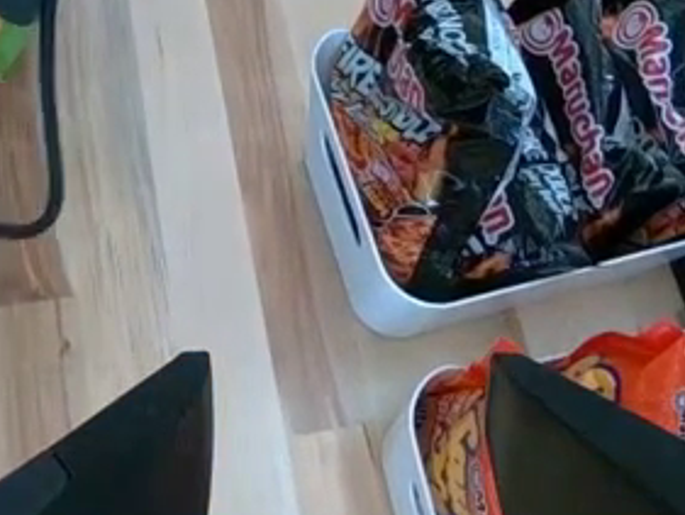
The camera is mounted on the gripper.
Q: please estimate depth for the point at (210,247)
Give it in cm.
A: 39.9 cm
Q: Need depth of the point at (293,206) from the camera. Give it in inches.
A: 16.4 in
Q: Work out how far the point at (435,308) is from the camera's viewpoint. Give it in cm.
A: 32.5 cm
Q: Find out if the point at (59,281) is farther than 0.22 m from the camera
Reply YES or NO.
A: YES
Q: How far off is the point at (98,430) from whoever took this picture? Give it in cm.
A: 7.7 cm
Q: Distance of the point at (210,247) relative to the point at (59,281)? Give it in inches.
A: 3.0 in
